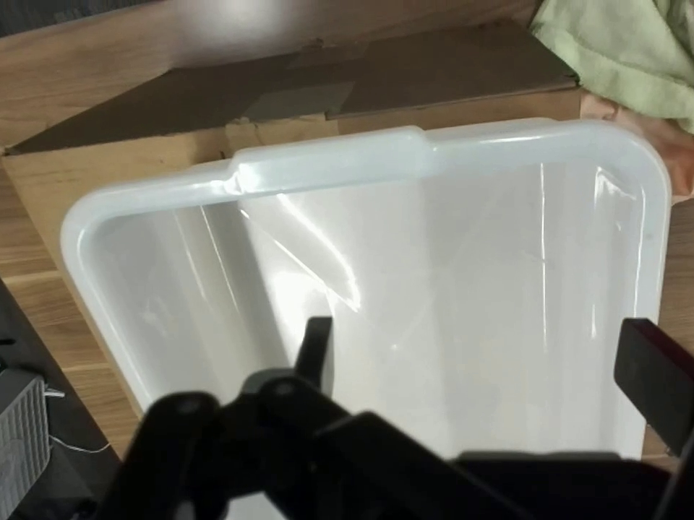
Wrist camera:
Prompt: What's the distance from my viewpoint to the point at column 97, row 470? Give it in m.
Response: approximately 2.406 m

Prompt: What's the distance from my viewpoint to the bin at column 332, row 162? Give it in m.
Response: approximately 0.212 m

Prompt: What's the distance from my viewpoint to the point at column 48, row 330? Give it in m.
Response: approximately 0.826 m

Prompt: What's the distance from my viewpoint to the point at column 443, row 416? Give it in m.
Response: approximately 0.411 m

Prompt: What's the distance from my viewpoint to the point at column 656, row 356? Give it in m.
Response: approximately 0.134 m

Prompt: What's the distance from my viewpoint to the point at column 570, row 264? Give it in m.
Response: approximately 0.311 m

